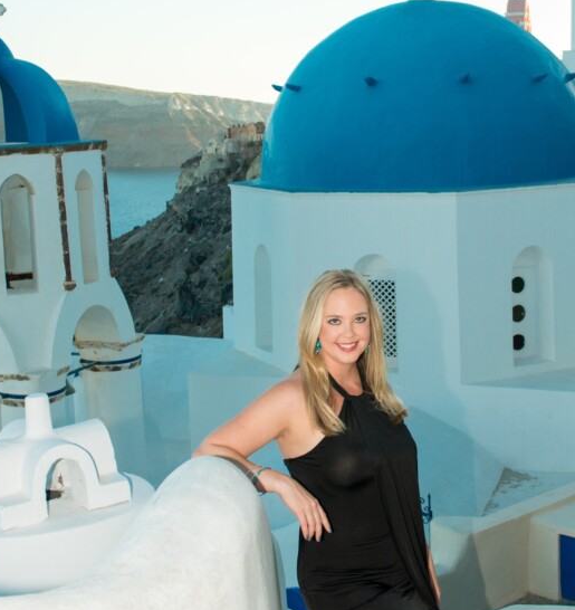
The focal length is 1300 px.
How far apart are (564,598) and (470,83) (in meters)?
4.95

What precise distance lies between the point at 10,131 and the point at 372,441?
28.9ft

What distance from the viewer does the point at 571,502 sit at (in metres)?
10.3

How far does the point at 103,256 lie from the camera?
1161 cm

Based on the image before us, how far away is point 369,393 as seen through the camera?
10.6ft

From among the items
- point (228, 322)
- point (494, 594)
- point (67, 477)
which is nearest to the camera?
point (67, 477)

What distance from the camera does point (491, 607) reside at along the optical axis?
9.64 meters

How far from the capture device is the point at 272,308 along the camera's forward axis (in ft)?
44.0

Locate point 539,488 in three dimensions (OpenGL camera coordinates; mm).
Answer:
(2218, -1613, -11328)

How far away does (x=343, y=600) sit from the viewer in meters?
3.11

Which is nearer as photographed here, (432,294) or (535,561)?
(535,561)

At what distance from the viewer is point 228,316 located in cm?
1639

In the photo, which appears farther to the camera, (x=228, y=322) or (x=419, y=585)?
(x=228, y=322)

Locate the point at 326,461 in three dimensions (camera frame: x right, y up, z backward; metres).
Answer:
(0.09, -0.38, -3.12)

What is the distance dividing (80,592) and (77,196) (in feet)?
30.9

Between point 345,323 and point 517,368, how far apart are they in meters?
9.35

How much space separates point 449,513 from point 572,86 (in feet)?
15.8

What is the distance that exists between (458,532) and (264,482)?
6.57 meters

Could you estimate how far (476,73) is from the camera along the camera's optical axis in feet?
40.6

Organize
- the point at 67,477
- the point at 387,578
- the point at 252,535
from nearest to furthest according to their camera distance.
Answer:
the point at 252,535
the point at 387,578
the point at 67,477

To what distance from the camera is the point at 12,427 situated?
4.78m

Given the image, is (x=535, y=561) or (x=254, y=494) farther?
(x=535, y=561)

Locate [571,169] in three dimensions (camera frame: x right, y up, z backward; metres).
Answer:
(2.77, 1.33, -12.73)
